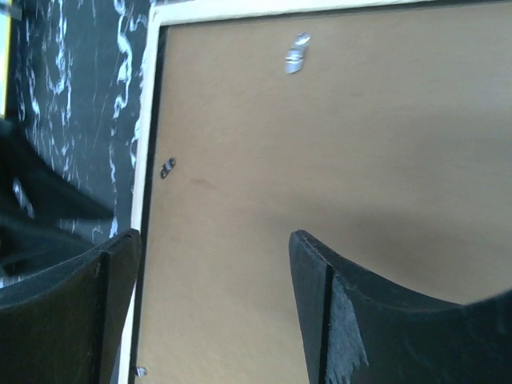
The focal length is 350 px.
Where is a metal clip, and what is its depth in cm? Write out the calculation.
Location: (294, 54)
Endpoints: (290, 73), (302, 33)
Size in the image = sqrt((302 - 290)^2 + (73 - 33)^2) = 42 px
Physical size: about 2.4 cm
Distance = focal length * physical size / size in the image = 350 * 2.4 / 42 = 20.0 cm
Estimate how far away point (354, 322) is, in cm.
7.3
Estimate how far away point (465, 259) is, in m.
0.161
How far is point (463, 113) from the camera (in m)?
0.161
